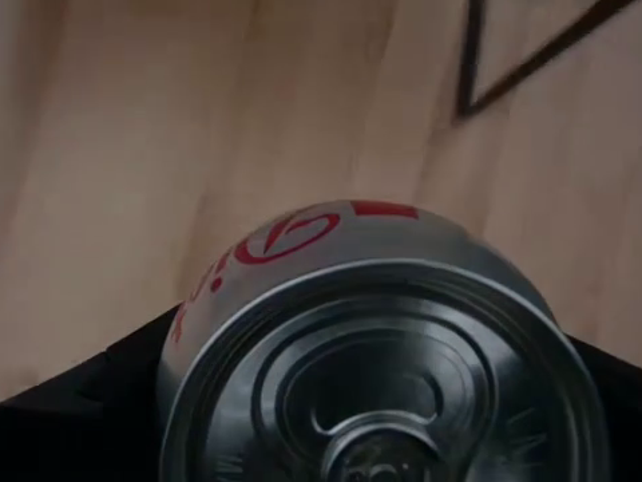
### How far from the camera would you say the point at [539, 366] is?
A: 3.7 cm B: 13.6 cm C: 1.9 cm D: 7.1 cm
D

### How far from the camera would you say the point at [507, 312] is?
A: 9.8 cm B: 14.2 cm C: 6.8 cm D: 4.7 cm
C

### How far from the camera would you say the point at [270, 339] is?
A: 3.3 cm B: 6.4 cm
B

